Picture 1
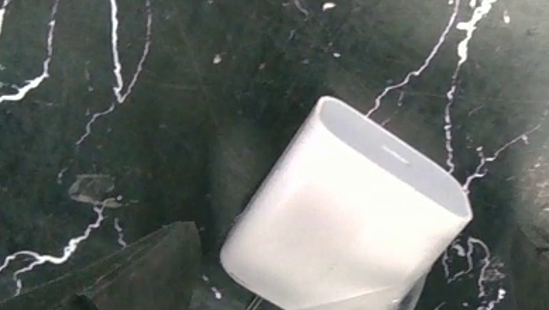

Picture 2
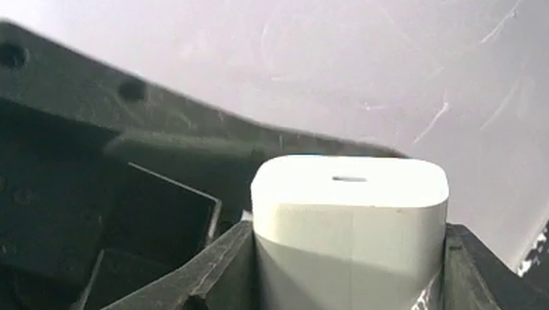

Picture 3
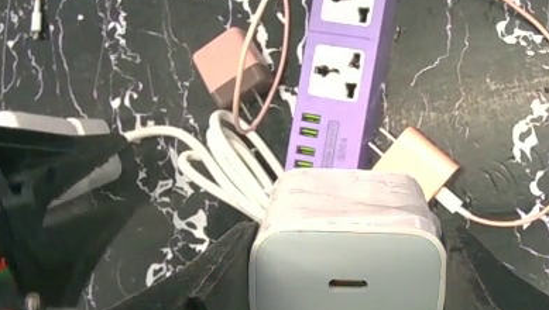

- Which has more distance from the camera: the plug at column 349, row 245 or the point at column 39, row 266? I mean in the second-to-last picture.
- The point at column 39, row 266
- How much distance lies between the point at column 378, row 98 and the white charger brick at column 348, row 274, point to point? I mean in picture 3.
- 0.294 m
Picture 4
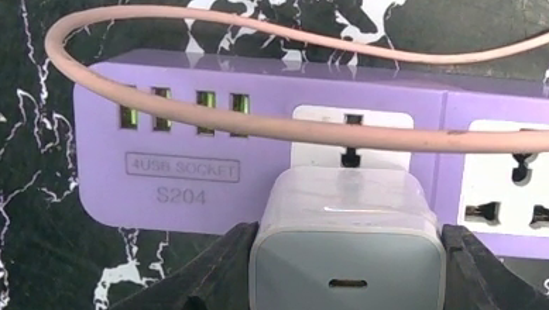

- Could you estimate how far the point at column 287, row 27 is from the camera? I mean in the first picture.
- 0.145 m
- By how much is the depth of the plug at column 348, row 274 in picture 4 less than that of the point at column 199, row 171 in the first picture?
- 0.032 m
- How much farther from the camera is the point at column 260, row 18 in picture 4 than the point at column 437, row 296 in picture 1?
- 0.032 m
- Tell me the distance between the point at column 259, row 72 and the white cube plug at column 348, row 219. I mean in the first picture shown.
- 0.043 m
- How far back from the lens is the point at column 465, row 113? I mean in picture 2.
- 0.633 m
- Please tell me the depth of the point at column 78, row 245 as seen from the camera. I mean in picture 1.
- 0.176 m
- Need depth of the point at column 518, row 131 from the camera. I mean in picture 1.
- 0.145 m
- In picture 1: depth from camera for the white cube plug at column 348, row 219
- 0.131 m
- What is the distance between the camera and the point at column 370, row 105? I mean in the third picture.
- 0.397 m
